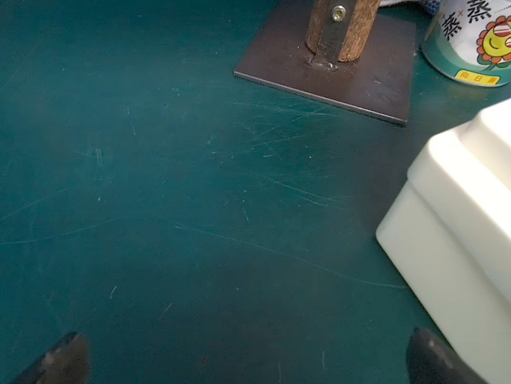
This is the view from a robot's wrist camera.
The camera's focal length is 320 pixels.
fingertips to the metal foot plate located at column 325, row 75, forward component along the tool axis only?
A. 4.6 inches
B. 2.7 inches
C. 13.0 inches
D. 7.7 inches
D. 7.7 inches

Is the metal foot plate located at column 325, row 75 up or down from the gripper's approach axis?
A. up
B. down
A. up

